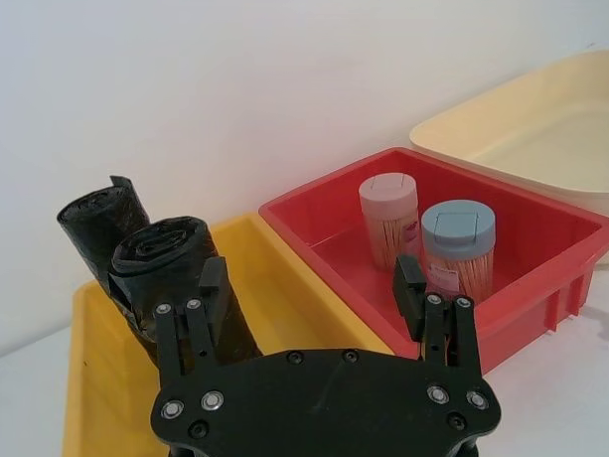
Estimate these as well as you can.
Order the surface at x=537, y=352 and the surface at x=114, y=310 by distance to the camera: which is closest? the surface at x=537, y=352
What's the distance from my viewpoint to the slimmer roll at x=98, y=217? approx. 23.2 cm
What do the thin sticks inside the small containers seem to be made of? Wood
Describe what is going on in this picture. A black two-fingered gripper reaches over a white surface toward some open plastic bins. The yellow bin holds black rolls, and the red one holds two small containers of thin wooden sticks. A cream-coloured tray or bin sits at the right, with a plain pale wall behind everything.
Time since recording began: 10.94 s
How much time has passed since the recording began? 10.94 s
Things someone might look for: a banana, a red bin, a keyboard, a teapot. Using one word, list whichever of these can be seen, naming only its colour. Red
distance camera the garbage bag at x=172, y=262 approx. 16.8 cm
